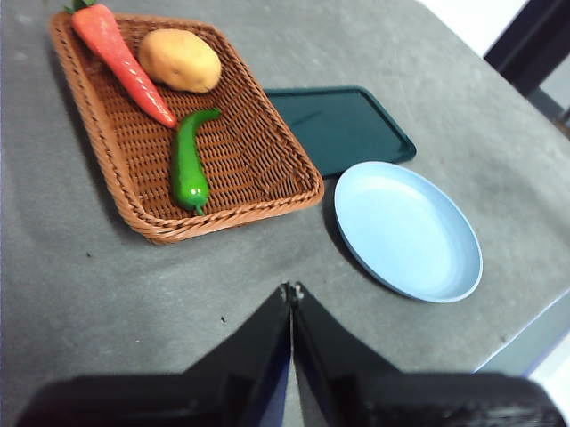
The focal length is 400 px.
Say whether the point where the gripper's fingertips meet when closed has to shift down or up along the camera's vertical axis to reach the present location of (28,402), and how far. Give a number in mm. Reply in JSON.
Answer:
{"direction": "down", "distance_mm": 95}

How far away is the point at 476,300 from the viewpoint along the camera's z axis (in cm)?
48.3

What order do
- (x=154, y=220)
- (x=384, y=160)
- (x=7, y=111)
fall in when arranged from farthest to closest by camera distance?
1. (x=384, y=160)
2. (x=7, y=111)
3. (x=154, y=220)

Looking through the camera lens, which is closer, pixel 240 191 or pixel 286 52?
pixel 240 191

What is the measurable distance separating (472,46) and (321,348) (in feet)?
3.920

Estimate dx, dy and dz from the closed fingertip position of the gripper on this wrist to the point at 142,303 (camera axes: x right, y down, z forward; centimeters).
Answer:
(-12.0, 4.6, 19.4)

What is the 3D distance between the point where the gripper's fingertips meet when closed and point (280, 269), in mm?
268

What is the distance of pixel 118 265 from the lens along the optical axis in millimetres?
338

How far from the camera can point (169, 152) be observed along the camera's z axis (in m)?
0.419

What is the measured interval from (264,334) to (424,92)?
0.764m

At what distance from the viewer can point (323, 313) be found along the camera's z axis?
105 mm

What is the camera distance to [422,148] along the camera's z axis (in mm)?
643

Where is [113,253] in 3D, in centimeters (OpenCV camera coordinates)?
(-15.0, 3.4, 34.2)

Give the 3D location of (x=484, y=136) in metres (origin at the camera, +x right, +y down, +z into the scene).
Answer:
(0.355, -0.143, 0.750)

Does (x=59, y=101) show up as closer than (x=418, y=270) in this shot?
Yes

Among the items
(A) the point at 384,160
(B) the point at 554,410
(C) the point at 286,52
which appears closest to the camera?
(B) the point at 554,410

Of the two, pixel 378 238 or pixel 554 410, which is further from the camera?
pixel 378 238

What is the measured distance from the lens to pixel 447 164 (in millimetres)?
645

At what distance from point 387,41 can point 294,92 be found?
1.219ft

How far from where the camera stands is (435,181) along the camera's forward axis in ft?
1.976

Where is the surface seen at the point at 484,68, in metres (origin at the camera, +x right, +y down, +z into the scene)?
(0.457, -0.348, 0.966)

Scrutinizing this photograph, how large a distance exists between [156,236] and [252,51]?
0.418 m

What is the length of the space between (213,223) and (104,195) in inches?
4.86

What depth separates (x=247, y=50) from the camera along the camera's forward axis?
0.615 metres

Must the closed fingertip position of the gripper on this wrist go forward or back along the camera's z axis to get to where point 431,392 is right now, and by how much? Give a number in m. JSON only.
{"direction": "back", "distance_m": 0.079}

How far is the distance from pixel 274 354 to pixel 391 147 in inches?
21.61

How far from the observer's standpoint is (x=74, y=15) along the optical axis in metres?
0.397
